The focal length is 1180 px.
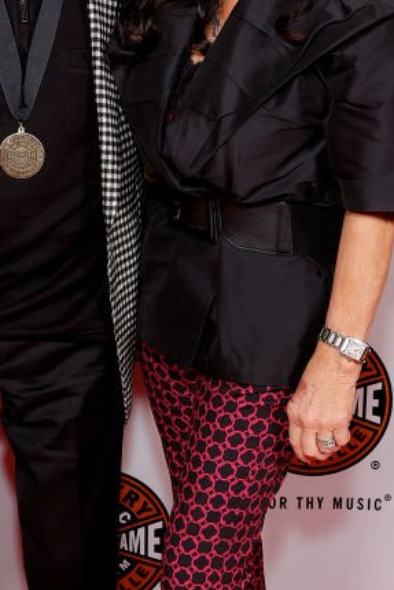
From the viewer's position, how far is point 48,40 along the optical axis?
188 centimetres

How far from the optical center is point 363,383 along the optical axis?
2.56 m

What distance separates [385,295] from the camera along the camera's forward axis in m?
2.49

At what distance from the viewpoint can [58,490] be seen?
2.08m

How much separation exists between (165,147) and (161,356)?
15.1 inches

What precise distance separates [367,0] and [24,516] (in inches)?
42.4

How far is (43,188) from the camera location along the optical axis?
191 cm

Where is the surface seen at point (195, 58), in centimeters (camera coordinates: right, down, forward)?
(0, -37, 186)

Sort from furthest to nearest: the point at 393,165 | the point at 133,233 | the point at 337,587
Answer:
the point at 337,587 > the point at 133,233 > the point at 393,165

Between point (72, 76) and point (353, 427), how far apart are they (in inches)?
43.0

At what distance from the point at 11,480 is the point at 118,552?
0.95ft

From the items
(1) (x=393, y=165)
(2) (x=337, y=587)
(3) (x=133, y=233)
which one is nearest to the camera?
(1) (x=393, y=165)

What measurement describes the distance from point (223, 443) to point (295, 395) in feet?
0.45

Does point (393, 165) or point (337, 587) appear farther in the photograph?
point (337, 587)

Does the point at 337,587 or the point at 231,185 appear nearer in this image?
the point at 231,185

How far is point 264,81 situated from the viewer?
1.74m

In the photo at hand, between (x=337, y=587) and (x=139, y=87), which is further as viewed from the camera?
(x=337, y=587)

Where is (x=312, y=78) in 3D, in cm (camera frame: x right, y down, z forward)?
(17, -31, 174)

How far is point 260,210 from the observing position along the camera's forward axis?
181 cm

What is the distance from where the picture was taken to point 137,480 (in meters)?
2.61

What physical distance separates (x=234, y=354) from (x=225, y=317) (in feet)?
0.19

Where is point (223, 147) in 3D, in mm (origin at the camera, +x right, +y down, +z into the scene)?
(38, -218, 1755)

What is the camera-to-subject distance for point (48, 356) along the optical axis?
2012mm
